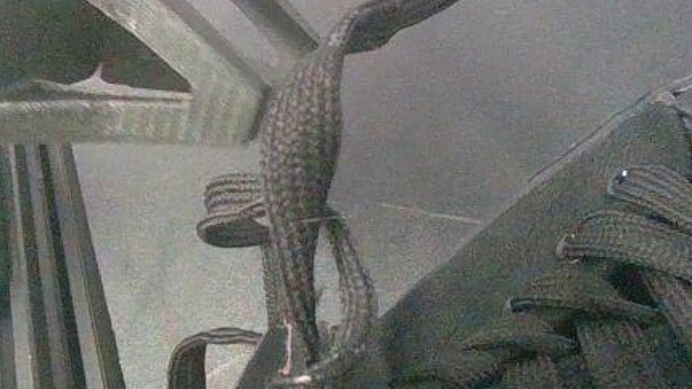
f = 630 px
<question>The shoe — left of the gripper or not?</question>
<answer>No</answer>
<question>Looking at the wrist camera feed, what's the up/down separation between the shoe and the gripper's pointing line?</question>
<answer>Down: 5 mm</answer>
<question>Camera distance of the shoe?</question>
<answer>101 mm</answer>
